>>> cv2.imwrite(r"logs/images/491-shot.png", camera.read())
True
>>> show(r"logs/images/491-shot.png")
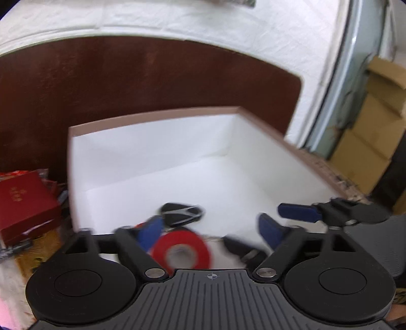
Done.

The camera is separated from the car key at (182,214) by 11 in.
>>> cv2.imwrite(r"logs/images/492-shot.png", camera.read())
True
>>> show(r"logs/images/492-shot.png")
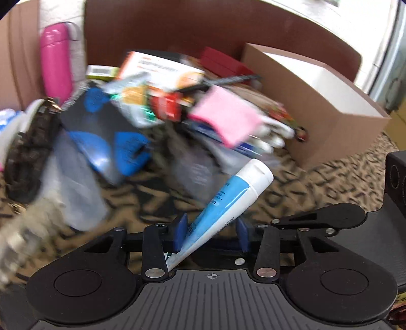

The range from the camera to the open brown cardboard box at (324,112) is 9 in.
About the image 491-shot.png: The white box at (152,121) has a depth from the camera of 11 in.
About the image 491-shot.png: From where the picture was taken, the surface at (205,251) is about 9 in away.
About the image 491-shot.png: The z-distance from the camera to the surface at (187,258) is 8 in.
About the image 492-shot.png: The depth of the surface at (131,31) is 11 in.
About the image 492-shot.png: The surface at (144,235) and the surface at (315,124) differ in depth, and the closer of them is the surface at (144,235).
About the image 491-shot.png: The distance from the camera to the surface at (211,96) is 13 in.
